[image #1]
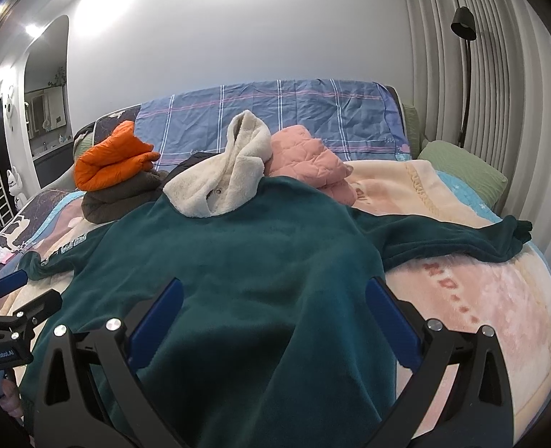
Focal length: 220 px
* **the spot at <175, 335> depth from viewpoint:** 17.8 centimeters
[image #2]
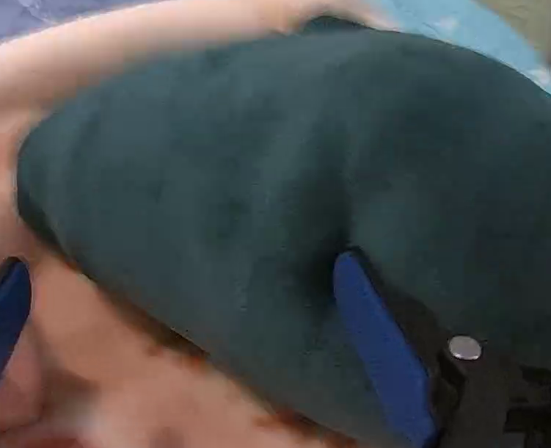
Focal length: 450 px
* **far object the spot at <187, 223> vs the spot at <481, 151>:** the spot at <187, 223>
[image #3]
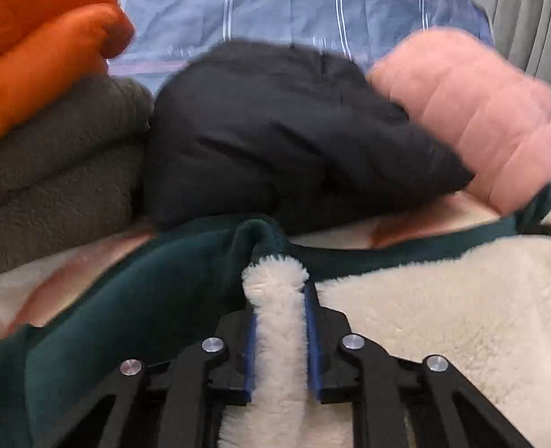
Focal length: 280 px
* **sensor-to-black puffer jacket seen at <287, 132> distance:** 13.5 centimeters
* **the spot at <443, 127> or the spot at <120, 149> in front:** the spot at <120, 149>
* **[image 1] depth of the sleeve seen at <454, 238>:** 26.4 centimeters
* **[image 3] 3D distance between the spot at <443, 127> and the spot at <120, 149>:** 30.2 centimeters
